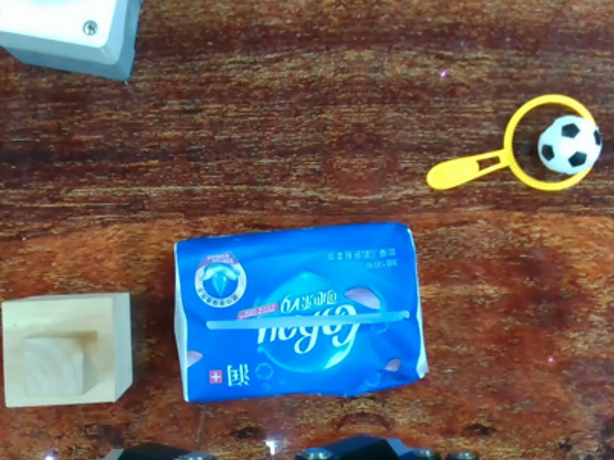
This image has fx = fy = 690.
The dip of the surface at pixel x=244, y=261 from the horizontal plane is 14°.
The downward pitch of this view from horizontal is 85°.
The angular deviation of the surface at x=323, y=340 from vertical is 81°.
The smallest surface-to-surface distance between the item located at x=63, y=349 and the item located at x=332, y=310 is 3.2 cm.
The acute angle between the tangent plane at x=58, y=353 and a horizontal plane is 12°.
